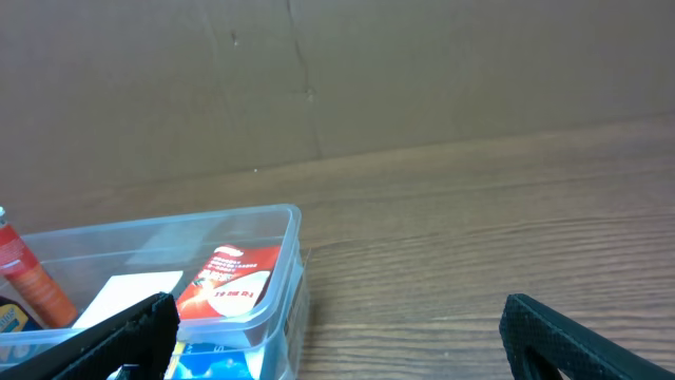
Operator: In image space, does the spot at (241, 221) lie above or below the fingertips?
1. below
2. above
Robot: 2.
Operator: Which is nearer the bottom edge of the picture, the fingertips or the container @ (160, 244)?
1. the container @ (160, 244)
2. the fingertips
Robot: 2.
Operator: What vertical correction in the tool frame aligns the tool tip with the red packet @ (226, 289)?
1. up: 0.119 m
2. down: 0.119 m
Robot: 2.
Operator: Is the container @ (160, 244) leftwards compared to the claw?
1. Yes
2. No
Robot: 1.
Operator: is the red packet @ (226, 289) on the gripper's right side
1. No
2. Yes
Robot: 1.
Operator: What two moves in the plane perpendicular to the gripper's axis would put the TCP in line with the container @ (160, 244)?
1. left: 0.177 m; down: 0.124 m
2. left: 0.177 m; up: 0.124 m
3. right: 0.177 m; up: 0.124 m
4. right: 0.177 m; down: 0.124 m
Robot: 1.
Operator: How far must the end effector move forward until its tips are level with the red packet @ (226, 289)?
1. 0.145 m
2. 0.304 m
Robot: 1.
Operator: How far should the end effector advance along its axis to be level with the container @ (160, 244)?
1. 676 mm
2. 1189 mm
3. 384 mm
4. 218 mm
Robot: 4.
